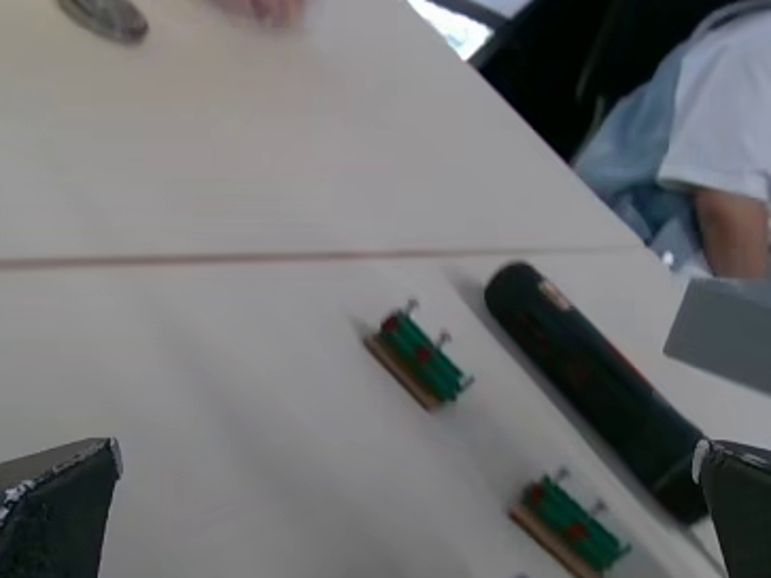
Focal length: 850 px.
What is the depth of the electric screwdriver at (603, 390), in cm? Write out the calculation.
Real size ≈ 3.6 cm
Opposite edges: (579, 415), (630, 364)
Apparent size = √((630 - 579)² + (415 - 364)²) = 72 px
Distance from the camera = focal length · real size / apparent size = 850 · 3.6 / 72 = 42.5 cm
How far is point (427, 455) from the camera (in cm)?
34.3
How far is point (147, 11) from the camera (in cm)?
48.9
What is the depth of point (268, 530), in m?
0.266
